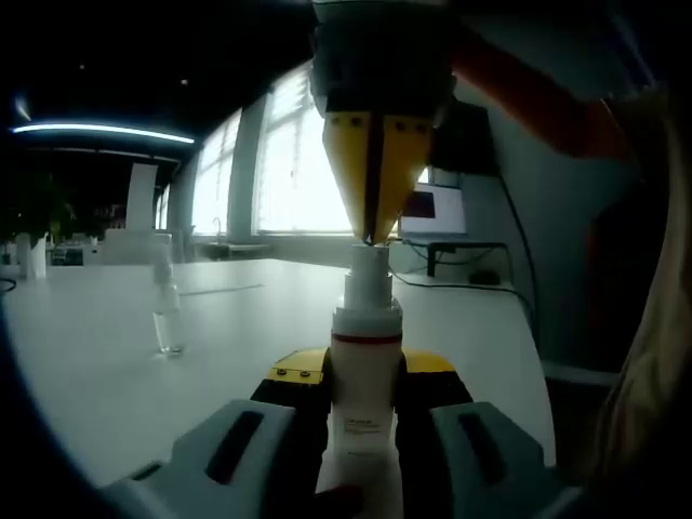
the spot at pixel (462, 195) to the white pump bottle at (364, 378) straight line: 111.8cm
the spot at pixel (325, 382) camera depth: 8.4cm
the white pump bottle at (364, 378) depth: 8.2cm
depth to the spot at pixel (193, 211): 337.3cm
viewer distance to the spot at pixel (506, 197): 88.3cm
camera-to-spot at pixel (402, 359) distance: 9.1cm
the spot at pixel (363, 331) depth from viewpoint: 8.0cm
